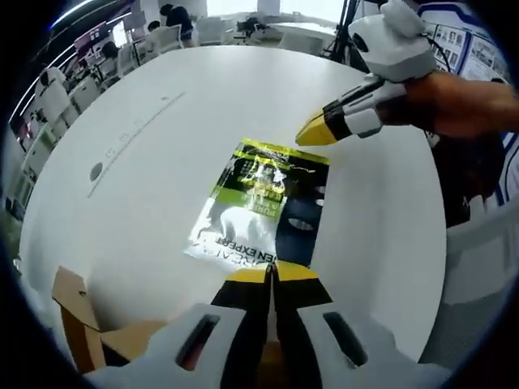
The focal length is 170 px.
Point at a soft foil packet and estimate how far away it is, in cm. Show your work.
Position in the image: (260, 216)
Endpoints: (210, 195), (319, 223)
Size in the image = √((319 − 210)² + (223 − 195)²) = 113 px
Actual size ≈ 12.0 cm
Distance from the camera = focal length × actual size ÷ size in the image = 170 × 12.0 ÷ 113 = 18.1 cm
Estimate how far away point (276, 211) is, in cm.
17.3
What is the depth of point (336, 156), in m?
0.217
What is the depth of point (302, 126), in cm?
24.4
